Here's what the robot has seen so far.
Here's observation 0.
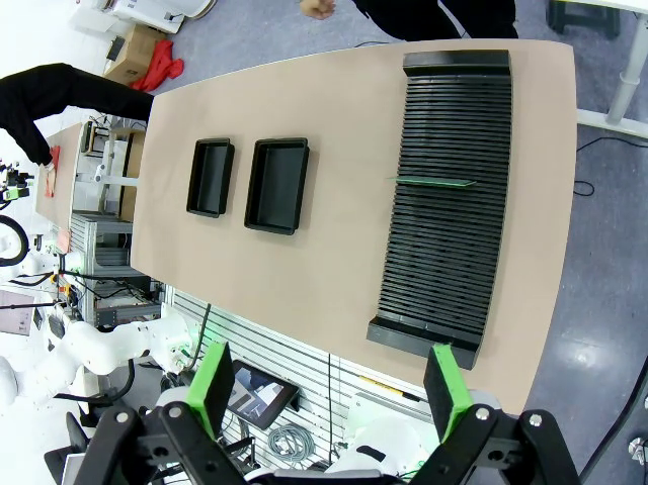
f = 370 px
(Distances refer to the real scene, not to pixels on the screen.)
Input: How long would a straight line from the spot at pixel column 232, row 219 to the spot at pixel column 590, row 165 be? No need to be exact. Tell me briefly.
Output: approx 1.27 m
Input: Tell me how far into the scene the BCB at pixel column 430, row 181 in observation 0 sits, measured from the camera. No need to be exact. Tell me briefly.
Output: Its depth is about 0.54 m.
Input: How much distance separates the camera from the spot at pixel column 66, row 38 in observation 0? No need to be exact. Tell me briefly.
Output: Its depth is about 2.42 m.
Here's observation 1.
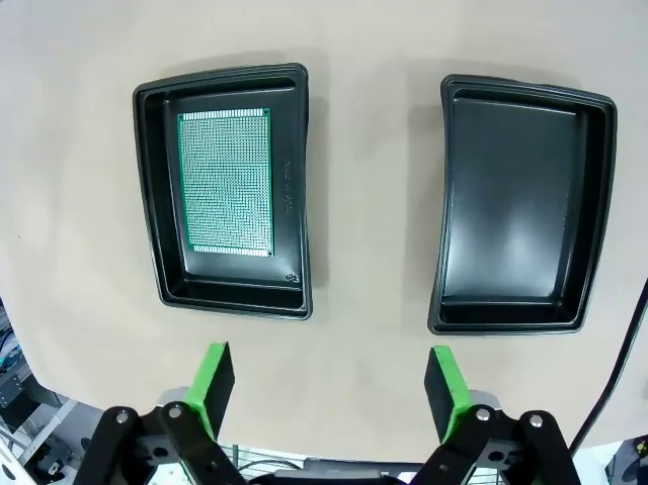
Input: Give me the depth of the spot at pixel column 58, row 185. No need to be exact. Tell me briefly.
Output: Roughly 0.31 m.
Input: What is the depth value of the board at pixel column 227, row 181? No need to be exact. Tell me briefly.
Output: I'd estimate 0.28 m.
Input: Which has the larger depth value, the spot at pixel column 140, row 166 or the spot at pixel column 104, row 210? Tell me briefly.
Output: The spot at pixel column 104, row 210, I'd say.
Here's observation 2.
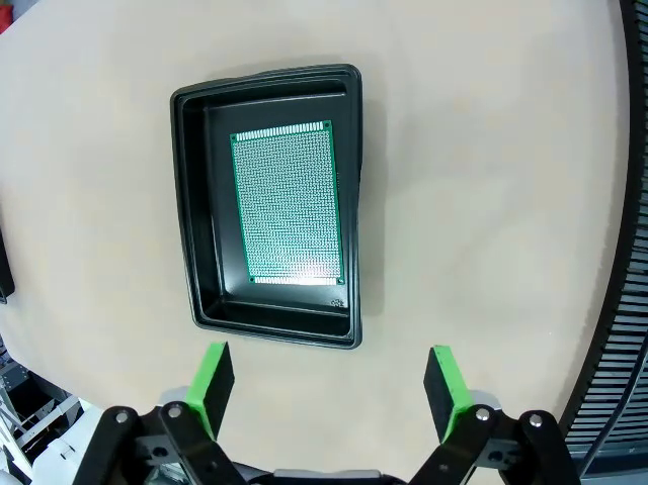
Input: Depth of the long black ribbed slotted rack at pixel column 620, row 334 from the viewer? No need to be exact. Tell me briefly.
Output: Roughly 0.20 m.
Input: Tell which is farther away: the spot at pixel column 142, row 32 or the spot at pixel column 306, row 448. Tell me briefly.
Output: The spot at pixel column 306, row 448 is more distant.
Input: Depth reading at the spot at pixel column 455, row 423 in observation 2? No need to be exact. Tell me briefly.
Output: That's 0.09 m.
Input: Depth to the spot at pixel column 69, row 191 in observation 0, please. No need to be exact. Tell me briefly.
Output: 1.61 m, roughly.
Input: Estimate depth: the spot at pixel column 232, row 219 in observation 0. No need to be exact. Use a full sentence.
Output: The spot at pixel column 232, row 219 in observation 0 sits about 0.83 m away.
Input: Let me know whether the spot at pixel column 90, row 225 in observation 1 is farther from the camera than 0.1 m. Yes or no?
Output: yes
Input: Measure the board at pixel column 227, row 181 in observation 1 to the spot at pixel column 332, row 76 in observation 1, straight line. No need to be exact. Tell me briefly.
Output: My estimate is 0.12 m.
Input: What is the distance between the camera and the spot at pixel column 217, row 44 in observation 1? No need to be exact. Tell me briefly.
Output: It's about 0.24 m away.
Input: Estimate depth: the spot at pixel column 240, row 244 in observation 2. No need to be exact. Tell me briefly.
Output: That's 0.29 m.
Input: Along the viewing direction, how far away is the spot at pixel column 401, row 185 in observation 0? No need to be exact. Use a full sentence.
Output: The spot at pixel column 401, row 185 in observation 0 sits about 0.58 m away.
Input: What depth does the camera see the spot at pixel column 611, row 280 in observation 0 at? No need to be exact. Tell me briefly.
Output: Depth: 1.05 m.
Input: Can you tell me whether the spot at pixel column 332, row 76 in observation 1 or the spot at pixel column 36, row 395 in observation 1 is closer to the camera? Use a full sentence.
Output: The spot at pixel column 332, row 76 in observation 1 is nearer the lens.
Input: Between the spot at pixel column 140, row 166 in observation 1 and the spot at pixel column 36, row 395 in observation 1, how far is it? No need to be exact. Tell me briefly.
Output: I get 2.29 m.
